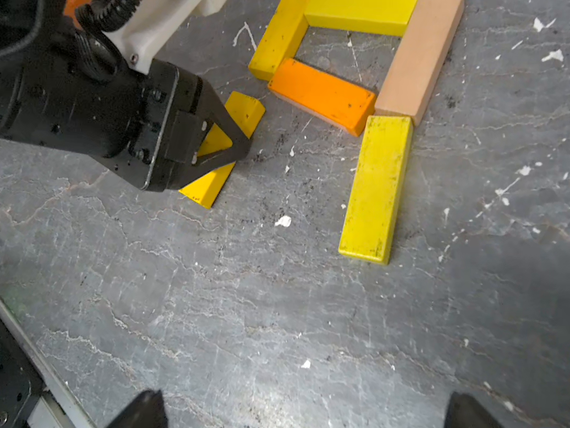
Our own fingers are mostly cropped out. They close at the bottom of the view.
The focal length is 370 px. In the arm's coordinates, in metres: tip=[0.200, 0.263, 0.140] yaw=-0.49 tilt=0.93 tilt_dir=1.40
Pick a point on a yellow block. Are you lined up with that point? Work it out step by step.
Yellow block: at (367, 235)
Spot straight below the gripper: (403, 386)
Offset right in the image ~ -0.012 m
Offset up in the image ~ 0.078 m
Image right, in the arm's axes = (cos(yaw), sin(yaw)) = (cos(-0.49), sin(-0.49)) = (0.882, -0.471)
Image up, in the arm's axes = (-sin(yaw), cos(yaw)) = (0.471, 0.882)
Move = offset right * image right + offset up * image up = -0.012 * (0.882, -0.471) + 0.078 * (0.471, 0.882) = (0.026, 0.074) m
Target = tip + move = (0.200, 0.263) + (0.026, 0.074) = (0.226, 0.337) m
Distance to move = sqrt(0.026**2 + 0.074**2) = 0.078 m
Lined up (within 0.02 m)? 0.078 >= 0.02, so no
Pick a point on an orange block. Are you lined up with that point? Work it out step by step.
Orange block: at (334, 99)
Spot straight below the gripper: (403, 386)
Offset right in the image ~ -0.031 m
Offset up in the image ~ 0.175 m
Image right, in the arm's axes = (cos(yaw), sin(yaw)) = (cos(-0.49), sin(-0.49)) = (0.882, -0.471)
Image up, in the arm's axes = (-sin(yaw), cos(yaw)) = (0.471, 0.882)
Move = offset right * image right + offset up * image up = -0.031 * (0.882, -0.471) + 0.175 * (0.471, 0.882) = (0.055, 0.169) m
Target = tip + move = (0.200, 0.263) + (0.055, 0.169) = (0.255, 0.432) m
Distance to move = sqrt(0.055**2 + 0.169**2) = 0.178 m
Lined up (within 0.02 m)? 0.178 >= 0.02, so no
